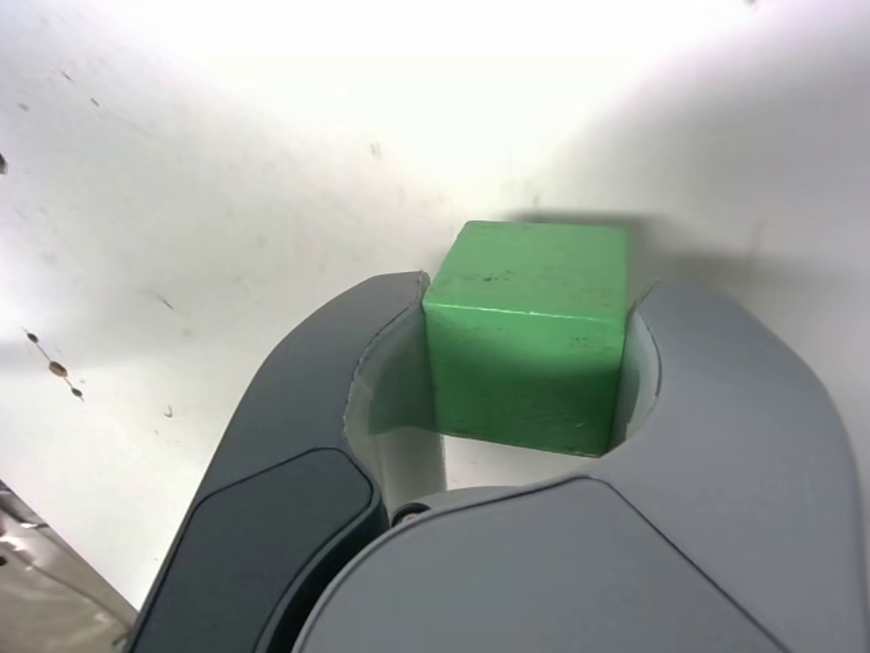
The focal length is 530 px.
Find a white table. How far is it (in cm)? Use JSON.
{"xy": [204, 163], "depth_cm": 18.7}
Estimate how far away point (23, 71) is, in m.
0.186
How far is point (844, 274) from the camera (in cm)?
15.0
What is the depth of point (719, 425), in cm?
6.7
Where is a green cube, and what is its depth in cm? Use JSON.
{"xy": [528, 333], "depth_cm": 10.2}
